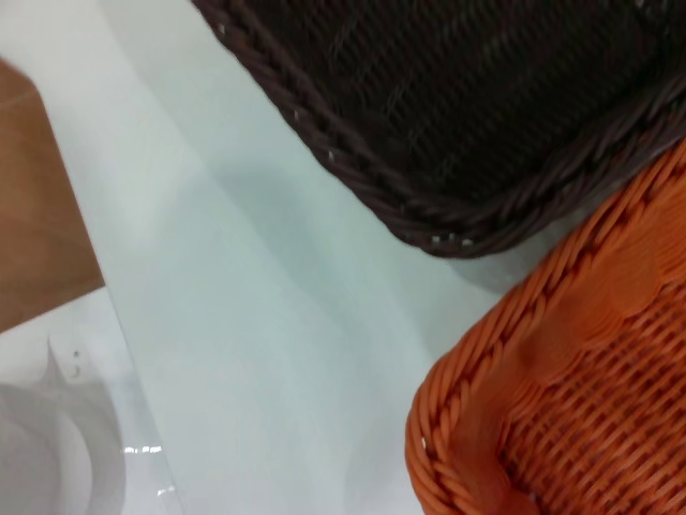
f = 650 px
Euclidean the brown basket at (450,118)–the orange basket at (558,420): 0.15 m.
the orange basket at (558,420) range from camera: 0.28 m.
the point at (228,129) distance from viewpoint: 0.34 m.
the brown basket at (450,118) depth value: 0.32 m.
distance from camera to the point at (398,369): 0.30 m.
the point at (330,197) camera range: 0.32 m.
